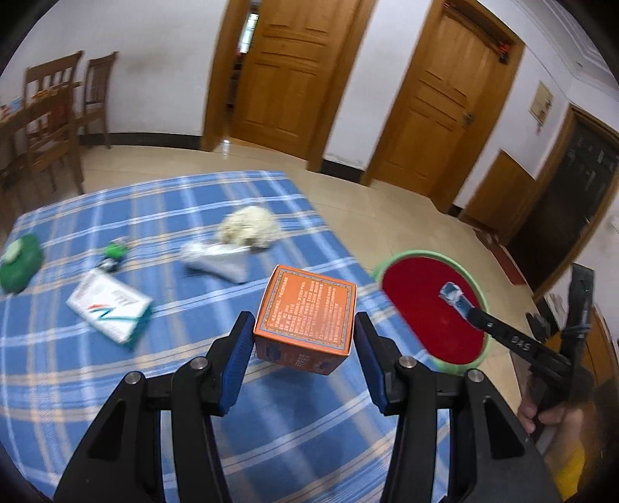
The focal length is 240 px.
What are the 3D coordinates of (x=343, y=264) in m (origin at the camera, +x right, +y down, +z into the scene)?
(0.046, 0.011, 0.300)

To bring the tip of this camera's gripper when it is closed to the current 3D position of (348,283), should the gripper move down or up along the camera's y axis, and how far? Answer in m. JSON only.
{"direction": "up", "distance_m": 0.019}

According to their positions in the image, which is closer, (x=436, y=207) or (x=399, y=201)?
(x=399, y=201)

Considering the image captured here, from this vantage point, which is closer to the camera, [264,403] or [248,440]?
[248,440]

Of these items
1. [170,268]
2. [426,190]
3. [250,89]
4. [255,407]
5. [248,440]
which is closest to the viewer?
[248,440]

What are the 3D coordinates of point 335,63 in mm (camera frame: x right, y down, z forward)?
(214, -1433, 1337)

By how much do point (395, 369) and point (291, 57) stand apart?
2079 mm

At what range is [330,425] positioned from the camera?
159 millimetres

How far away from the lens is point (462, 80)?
130.1 centimetres

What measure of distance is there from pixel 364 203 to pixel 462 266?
2.877 feet

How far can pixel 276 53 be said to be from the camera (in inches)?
54.49

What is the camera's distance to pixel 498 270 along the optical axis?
64.95 inches

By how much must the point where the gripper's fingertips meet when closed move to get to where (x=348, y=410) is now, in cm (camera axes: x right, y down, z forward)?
(3.6, 9.8, 4.0)

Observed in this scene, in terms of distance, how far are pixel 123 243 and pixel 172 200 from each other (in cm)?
11.4

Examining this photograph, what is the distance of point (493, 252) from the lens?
1.854m

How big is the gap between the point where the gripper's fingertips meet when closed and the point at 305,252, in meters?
0.172

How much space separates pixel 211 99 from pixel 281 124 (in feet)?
2.119

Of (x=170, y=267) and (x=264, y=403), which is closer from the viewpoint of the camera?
(x=264, y=403)

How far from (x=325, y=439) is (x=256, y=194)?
34.3 cm

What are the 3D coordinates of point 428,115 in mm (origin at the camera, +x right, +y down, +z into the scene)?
(1047, -1212, 1602)

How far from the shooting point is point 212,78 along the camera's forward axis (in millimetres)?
1253

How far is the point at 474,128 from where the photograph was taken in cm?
153.2

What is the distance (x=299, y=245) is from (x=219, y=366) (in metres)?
0.236

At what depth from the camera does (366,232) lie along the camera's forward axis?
140.1 centimetres

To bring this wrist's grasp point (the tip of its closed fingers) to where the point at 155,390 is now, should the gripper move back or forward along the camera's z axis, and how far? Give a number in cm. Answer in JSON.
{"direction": "back", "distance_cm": 6.9}

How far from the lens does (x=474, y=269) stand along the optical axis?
4.921 ft

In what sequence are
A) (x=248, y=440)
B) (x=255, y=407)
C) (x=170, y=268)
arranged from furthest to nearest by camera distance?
(x=170, y=268)
(x=255, y=407)
(x=248, y=440)
